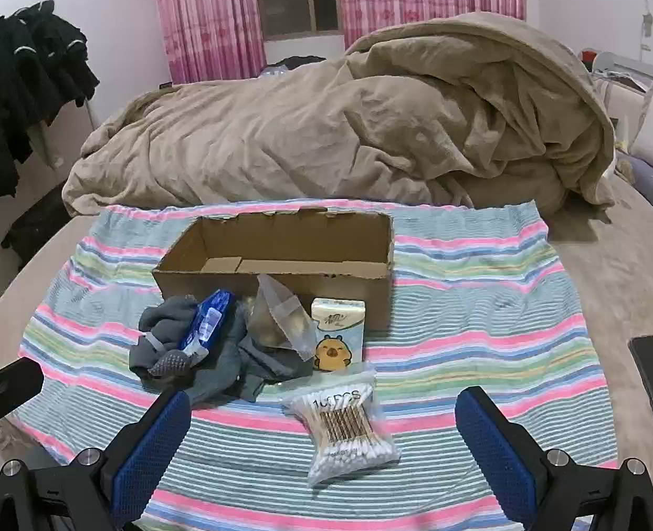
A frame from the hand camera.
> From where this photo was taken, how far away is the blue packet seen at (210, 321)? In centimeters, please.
approximately 26 cm
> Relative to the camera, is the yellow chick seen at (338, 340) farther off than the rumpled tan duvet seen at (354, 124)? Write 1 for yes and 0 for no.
0
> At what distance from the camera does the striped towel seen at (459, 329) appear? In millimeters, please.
approximately 309 mm
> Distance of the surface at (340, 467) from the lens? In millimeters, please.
approximately 208 mm
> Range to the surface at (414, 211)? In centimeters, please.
approximately 48 cm
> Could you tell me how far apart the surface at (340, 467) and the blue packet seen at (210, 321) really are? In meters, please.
approximately 0.16 m
